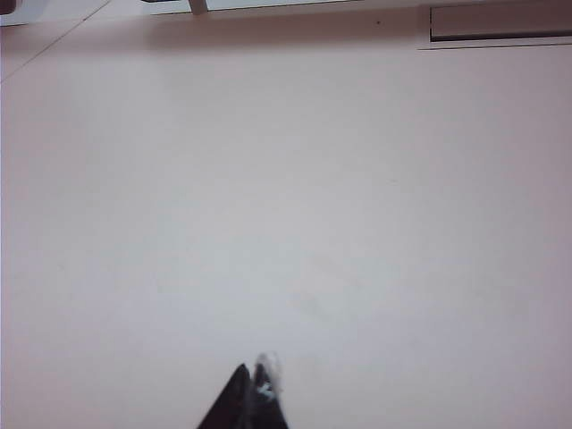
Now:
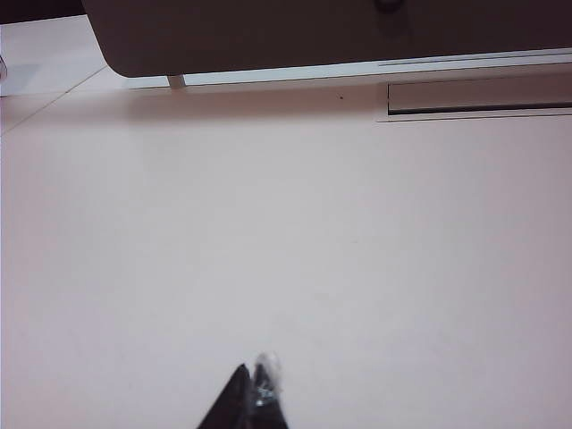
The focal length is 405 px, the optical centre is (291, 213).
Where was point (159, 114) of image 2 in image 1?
[182, 43]
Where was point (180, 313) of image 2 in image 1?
[217, 249]
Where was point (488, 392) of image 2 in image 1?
[536, 335]
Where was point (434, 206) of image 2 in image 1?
[481, 142]
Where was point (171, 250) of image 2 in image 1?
[203, 186]
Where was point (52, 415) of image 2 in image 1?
[97, 344]
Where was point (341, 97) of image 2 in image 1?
[378, 22]
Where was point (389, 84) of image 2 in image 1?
[431, 7]
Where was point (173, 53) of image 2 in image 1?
out of view
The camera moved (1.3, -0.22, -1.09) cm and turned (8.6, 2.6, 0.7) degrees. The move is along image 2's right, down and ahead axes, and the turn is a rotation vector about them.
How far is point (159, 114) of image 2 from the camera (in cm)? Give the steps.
Same point in image 1: (182, 43)
Lens distortion: small
Without the rotation = (182, 43) rotated by (-8.6, -2.6, -0.7) degrees = (166, 110)
Parallax in x = 166 − 159 = 7 px, too small to triangulate
Estimated depth ≈ 55.1 cm
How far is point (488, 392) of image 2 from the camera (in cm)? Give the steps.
Same point in image 1: (536, 335)
Lens distortion: small
Without the rotation = (536, 335) rotated by (-8.6, -2.6, -0.7) degrees = (527, 398)
Parallax in x = 527 − 488 = 39 px
Pixels from centre = 527 − 291 = 236 px
Depth = (focal length × move right − pixels from centre × move ahead) / parallax = (405 × 1.3 − 236 × (-1.09)) / 39 = (526.5 − (-257.24)) / 39 = 783.74 / 39 = 20.1 cm
